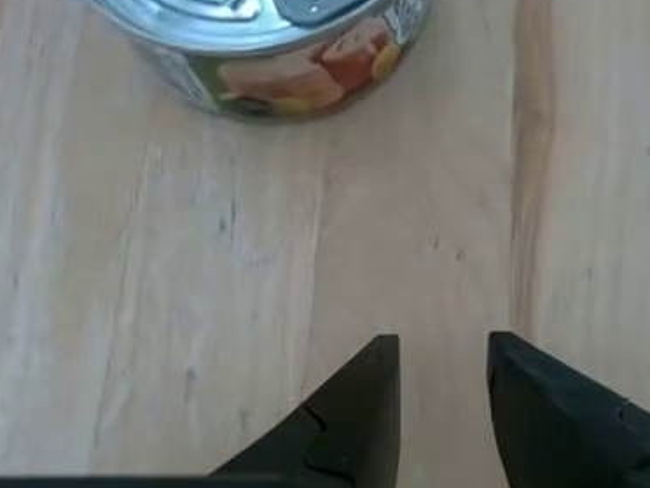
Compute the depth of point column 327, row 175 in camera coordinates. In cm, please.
About 14.0 cm
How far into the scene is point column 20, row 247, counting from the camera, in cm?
About 14.6 cm
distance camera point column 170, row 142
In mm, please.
About 148 mm
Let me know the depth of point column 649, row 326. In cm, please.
About 12.1 cm
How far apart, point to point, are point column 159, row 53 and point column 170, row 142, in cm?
About 3.2 cm
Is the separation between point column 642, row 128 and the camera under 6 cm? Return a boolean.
False
